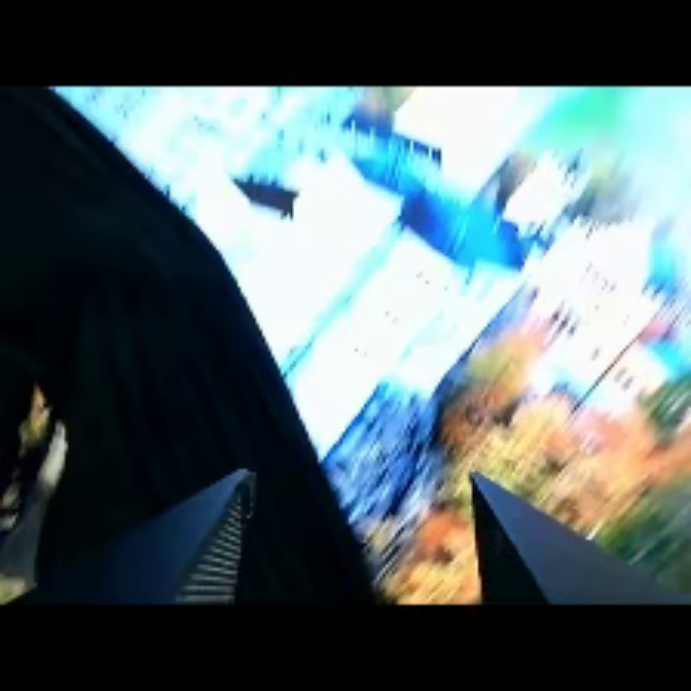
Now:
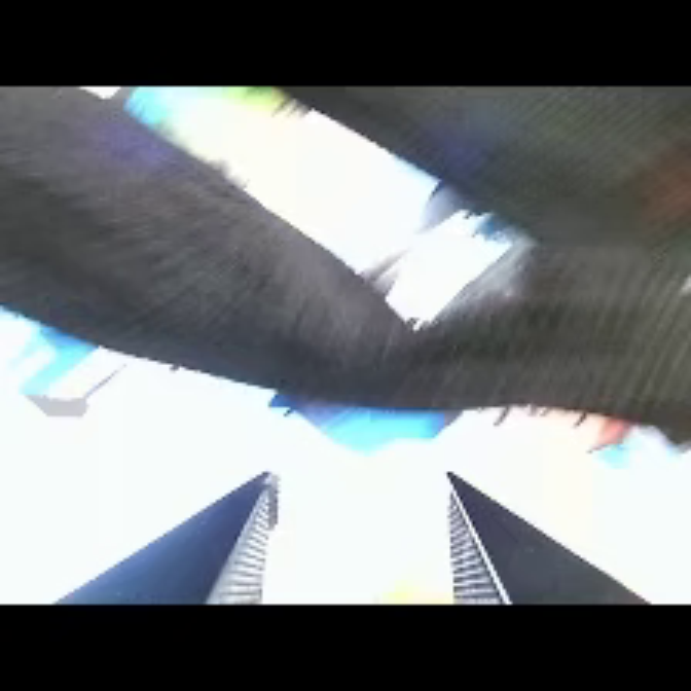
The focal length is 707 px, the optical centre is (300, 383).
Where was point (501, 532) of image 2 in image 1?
on the gripper
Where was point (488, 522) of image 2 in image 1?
on the gripper
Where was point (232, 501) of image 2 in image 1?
on the gripper
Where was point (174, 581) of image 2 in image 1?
on the gripper
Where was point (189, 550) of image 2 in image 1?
on the gripper
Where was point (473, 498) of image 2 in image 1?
on the gripper
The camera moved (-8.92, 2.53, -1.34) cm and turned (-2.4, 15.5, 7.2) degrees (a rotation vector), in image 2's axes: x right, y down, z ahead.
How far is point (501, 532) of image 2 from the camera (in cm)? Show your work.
In image 1: it moves with the camera, so can't triangulate
Depth by eye: about 12.9 cm
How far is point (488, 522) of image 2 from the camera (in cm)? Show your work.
In image 1: it moves with the camera, so can't triangulate
Depth by eye: about 13.3 cm
